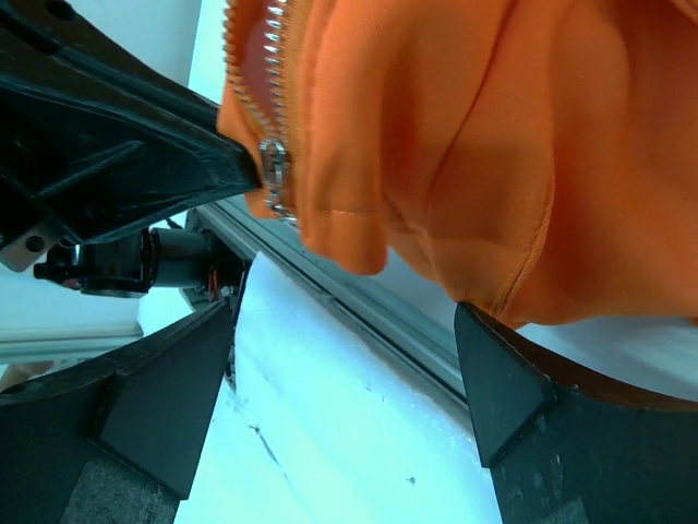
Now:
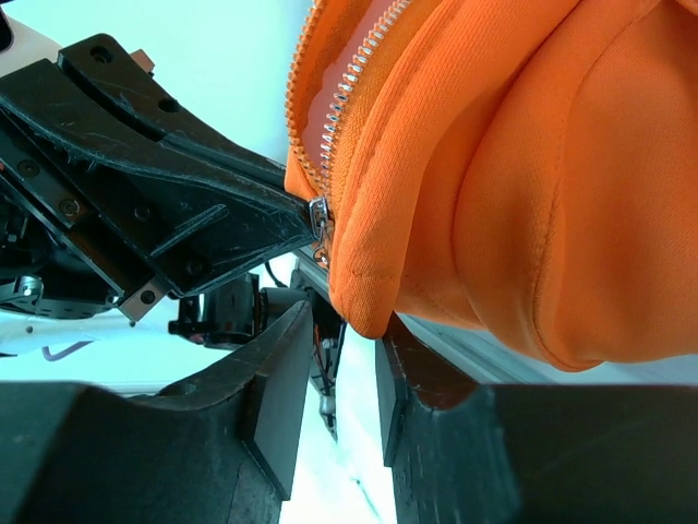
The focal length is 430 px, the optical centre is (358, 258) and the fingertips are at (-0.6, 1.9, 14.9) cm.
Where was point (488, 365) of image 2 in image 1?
[394, 317]
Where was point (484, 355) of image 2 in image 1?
[389, 306]
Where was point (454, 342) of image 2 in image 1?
[359, 292]
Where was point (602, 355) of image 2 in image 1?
[531, 318]
